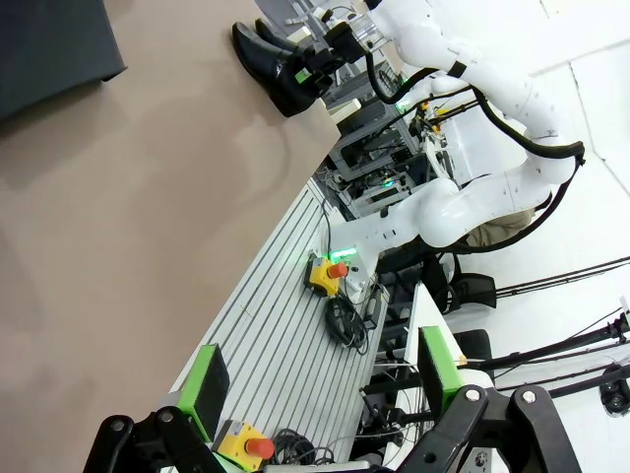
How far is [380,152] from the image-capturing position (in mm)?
2911

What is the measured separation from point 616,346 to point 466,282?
1.438 m

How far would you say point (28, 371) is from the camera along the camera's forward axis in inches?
10.50

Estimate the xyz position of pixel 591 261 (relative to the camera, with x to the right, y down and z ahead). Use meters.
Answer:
(2.190, 0.155, 2.235)

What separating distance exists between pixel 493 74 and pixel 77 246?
78.1 cm

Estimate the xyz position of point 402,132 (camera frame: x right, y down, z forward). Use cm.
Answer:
(62.9, -78.6, 244.1)

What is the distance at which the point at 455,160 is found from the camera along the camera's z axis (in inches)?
113.42

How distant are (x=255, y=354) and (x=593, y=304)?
250.9 cm

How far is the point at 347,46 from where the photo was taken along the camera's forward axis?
70.7cm

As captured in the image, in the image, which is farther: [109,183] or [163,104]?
[163,104]

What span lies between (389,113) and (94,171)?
233.3 cm

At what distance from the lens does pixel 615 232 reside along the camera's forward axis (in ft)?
7.182

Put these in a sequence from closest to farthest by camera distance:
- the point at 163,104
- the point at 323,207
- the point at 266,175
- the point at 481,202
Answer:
the point at 163,104, the point at 266,175, the point at 481,202, the point at 323,207

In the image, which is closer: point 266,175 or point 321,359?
point 266,175

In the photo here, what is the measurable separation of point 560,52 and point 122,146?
372.3 cm

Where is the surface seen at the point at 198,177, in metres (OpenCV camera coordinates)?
(-0.189, -0.104, 0.554)

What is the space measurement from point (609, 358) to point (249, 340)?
2.462 metres

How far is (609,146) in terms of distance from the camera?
2.656 meters

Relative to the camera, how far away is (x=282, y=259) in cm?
88.3

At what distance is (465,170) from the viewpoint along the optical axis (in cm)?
284.1

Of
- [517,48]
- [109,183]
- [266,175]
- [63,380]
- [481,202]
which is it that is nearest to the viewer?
[63,380]

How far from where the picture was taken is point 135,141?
0.466 metres

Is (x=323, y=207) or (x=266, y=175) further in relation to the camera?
(x=323, y=207)
